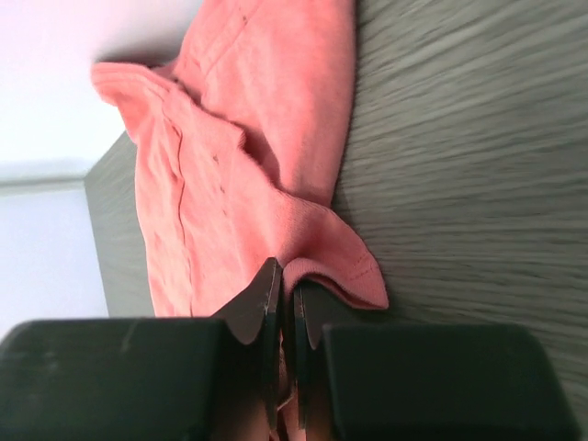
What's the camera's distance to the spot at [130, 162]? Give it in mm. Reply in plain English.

The depth of the spot at [130, 162] is 366 mm.

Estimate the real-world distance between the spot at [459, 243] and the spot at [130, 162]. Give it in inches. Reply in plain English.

Taking depth into account, the spot at [459, 243] and the spot at [130, 162] are 13.8 in apart.

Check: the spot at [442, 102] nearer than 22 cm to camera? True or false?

true

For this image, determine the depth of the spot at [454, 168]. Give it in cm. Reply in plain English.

The z-distance from the camera to the spot at [454, 168] is 9.2 cm.

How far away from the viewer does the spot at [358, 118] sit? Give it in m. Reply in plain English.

Seen from the camera, the spot at [358, 118] lies at a depth of 0.115 m.

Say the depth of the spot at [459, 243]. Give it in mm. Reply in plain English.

The z-distance from the camera to the spot at [459, 243] is 94 mm.

